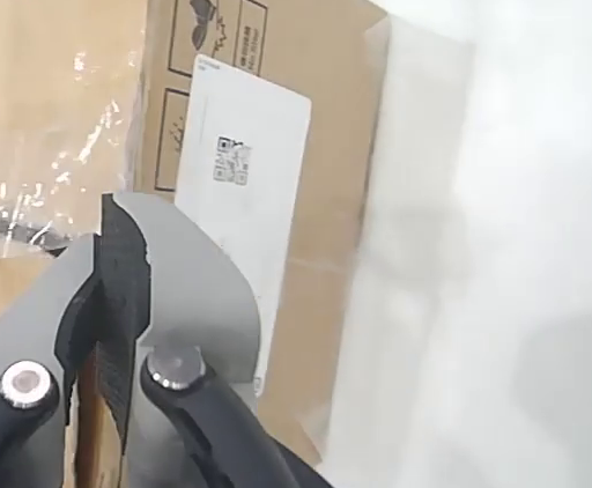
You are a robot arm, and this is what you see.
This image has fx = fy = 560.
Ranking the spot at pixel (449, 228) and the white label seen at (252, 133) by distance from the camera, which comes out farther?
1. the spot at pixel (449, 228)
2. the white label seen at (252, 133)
1
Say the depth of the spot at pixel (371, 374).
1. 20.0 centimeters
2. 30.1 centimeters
2
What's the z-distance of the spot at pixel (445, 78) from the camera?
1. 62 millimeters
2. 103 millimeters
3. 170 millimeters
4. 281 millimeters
4
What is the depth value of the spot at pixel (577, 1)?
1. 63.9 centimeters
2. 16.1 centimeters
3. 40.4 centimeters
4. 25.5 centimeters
4
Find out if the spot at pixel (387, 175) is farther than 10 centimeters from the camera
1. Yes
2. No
1
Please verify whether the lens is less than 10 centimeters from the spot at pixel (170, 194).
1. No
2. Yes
1
